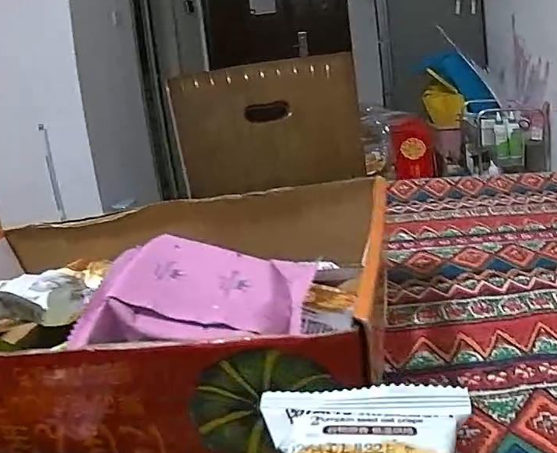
which farther the point at column 79, row 203 vs the point at column 181, row 320 - The point at column 79, row 203.
the point at column 19, row 189 z-depth - 291cm.
lens-to-point at column 435, row 15 distance - 282cm.
depth order the point at column 268, row 97 vs the point at column 107, row 182 - farther - The point at column 107, row 182.
the point at column 321, row 90 depth estimate - 121cm.
